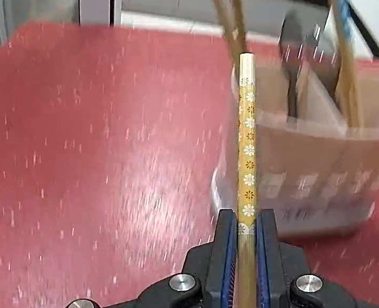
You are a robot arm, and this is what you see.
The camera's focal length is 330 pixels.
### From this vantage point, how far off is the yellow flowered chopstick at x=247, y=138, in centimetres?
13.2 centimetres from the camera.

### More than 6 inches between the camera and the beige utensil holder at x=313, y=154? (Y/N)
Y

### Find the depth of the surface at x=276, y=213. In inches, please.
That's 9.7 inches.

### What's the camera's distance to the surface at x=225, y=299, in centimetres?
Somewhere near 7.7 centimetres.

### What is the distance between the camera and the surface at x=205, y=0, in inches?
That's 73.7 inches.

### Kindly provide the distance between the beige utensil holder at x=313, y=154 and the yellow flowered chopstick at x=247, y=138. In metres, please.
Estimated: 0.086 metres.

